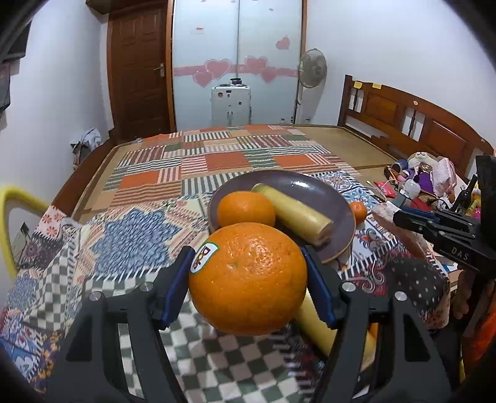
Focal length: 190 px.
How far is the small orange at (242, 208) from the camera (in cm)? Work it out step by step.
Real size ≈ 6.1 cm
Edges: (217, 209), (274, 208)
Size in the image = √((274 − 217)² + (209 − 208)²) = 57 px
Distance = focal length × real size / size in the image = 190 × 6.1 / 57 = 20.3 cm
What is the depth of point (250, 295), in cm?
7.5
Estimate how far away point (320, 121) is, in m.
1.873
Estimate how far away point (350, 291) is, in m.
0.065
